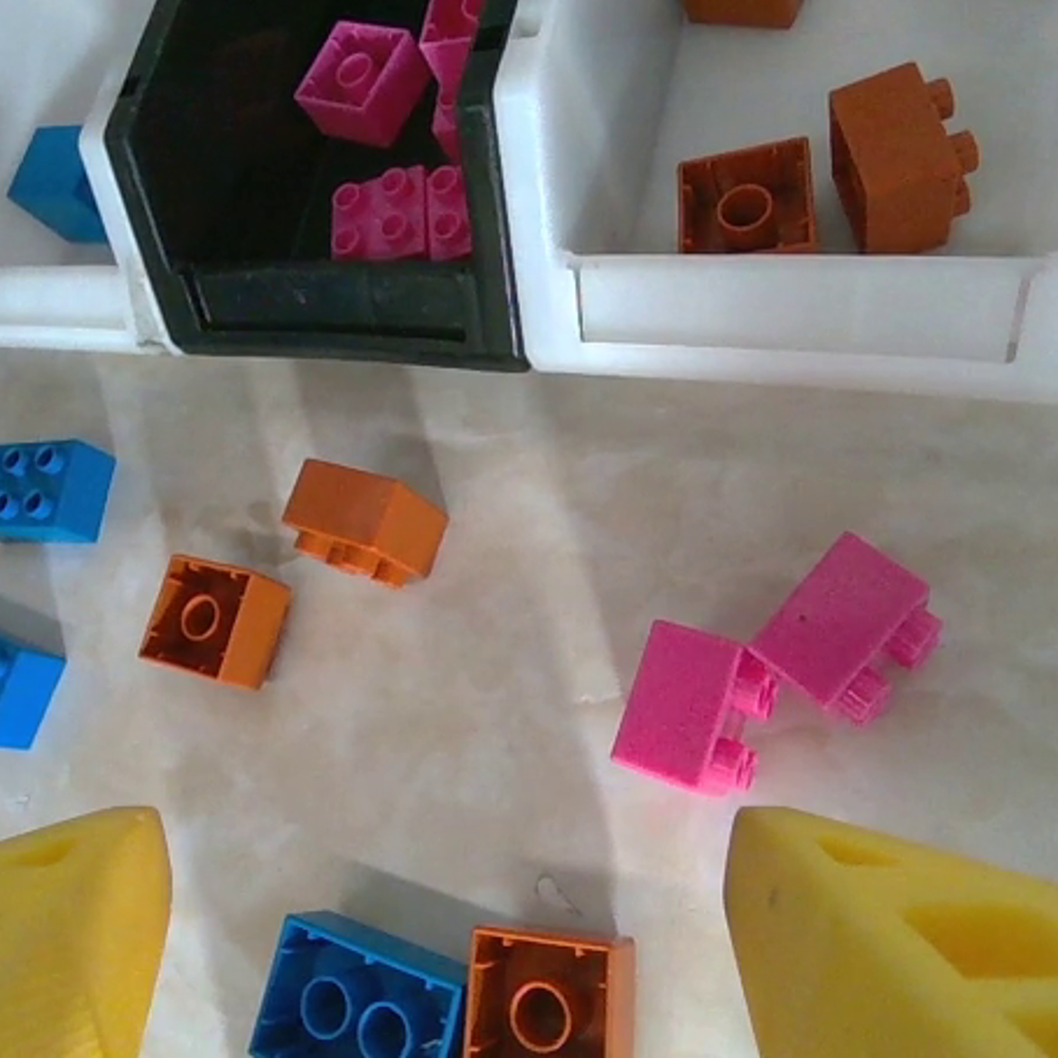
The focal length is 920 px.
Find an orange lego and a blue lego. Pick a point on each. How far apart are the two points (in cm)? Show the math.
Orange lego: at (548, 1007), depth ≈ 19.3 cm
Blue lego: at (362, 1017), depth ≈ 20.4 cm
Difference across the image ≈ 4.1 cm
Depth difference = 20.4 - 19.3 = 1.1 cm
Straight-line distance = √(difference across the image² + depth difference²) = √(4.1² + 1.1²) = 4.2 cm
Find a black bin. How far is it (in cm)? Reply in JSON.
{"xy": [327, 301], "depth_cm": 25.5}
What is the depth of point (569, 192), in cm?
21.5
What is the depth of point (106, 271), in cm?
29.0
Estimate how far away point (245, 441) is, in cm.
30.3
